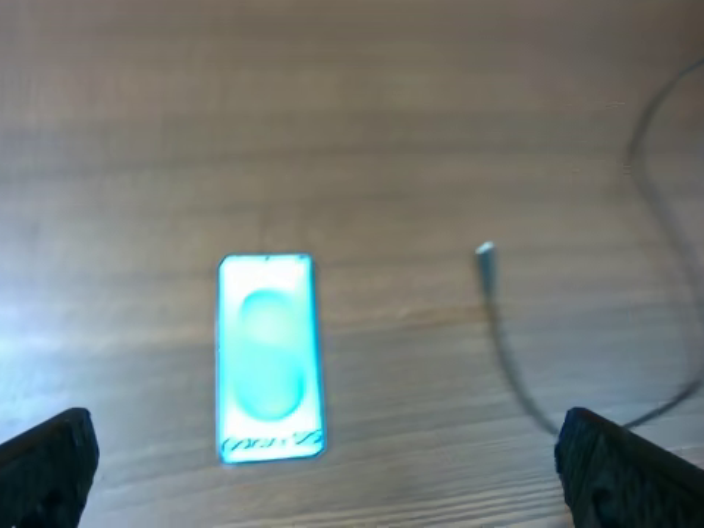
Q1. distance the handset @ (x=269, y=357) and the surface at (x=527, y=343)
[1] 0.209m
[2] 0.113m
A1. 1

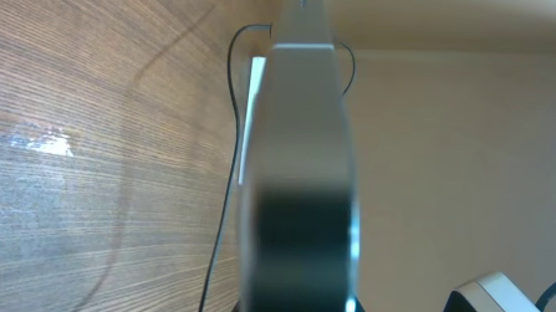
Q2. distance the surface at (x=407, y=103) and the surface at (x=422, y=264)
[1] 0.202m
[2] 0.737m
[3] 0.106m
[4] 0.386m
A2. 4

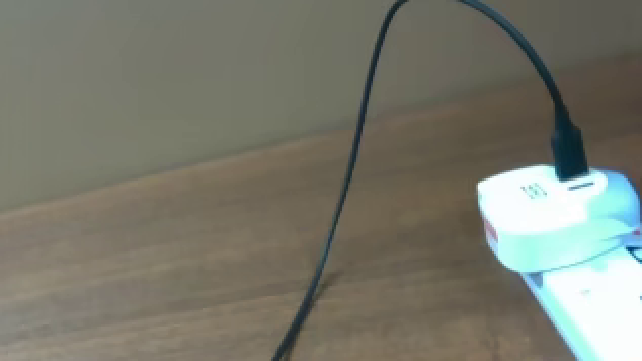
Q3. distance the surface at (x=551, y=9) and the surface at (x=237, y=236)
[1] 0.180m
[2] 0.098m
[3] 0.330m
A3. 3

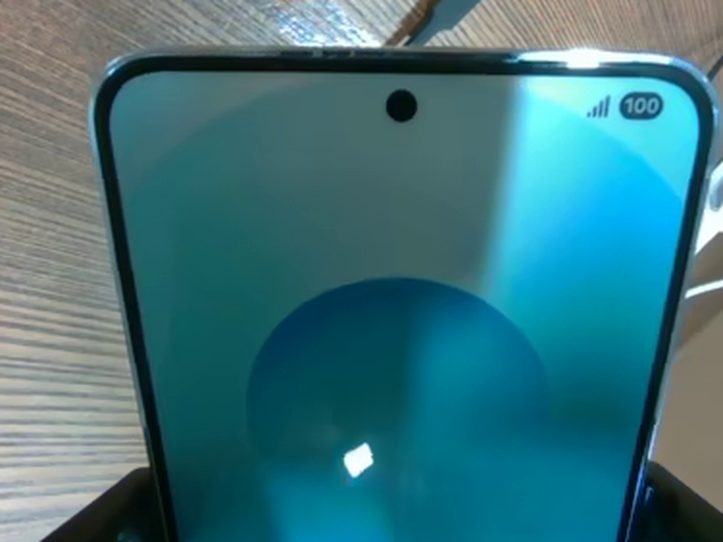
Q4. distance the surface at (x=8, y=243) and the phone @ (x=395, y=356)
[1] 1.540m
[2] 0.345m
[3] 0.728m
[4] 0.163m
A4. 4

